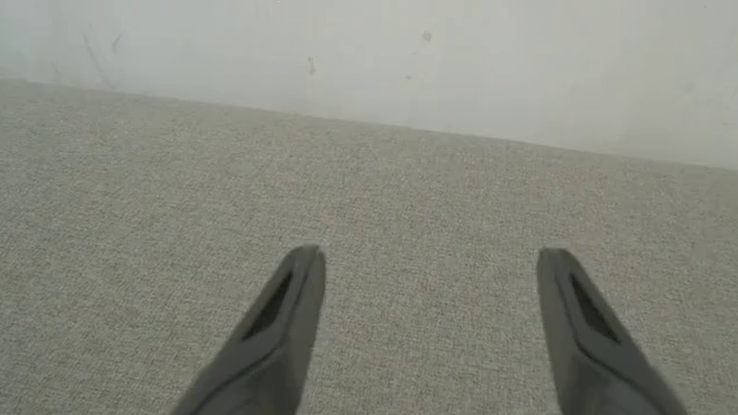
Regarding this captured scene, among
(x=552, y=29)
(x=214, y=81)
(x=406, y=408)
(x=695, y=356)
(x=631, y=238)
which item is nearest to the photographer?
(x=406, y=408)

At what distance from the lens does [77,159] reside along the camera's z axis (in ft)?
1.35

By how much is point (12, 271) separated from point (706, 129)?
59.0cm

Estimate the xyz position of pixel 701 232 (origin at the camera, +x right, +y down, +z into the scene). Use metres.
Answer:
(0.227, 0.017, 0.368)

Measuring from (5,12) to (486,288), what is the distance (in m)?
0.66

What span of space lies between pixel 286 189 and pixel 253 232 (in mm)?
48

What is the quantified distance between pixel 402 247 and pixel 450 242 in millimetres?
30

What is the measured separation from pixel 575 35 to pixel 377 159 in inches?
9.86

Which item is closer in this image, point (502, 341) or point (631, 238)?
point (502, 341)

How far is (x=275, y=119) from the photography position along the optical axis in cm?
50.0

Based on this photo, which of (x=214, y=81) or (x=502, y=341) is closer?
(x=502, y=341)

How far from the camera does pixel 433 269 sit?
323mm

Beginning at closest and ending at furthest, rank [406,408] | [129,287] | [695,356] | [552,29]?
[406,408], [695,356], [129,287], [552,29]

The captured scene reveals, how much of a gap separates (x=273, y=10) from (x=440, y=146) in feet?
0.85

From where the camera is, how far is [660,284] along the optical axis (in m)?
0.32

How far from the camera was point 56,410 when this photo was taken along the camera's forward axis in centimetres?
25.5

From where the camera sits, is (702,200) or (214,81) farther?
(214,81)

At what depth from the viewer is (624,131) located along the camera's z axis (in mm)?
572

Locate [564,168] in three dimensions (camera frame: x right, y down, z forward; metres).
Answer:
(0.152, -0.030, 0.431)

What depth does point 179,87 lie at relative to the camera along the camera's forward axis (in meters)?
0.68

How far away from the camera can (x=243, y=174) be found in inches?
15.83

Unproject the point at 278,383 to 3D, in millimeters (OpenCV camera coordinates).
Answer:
(-13, 26, 87)

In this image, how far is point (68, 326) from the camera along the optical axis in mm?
287
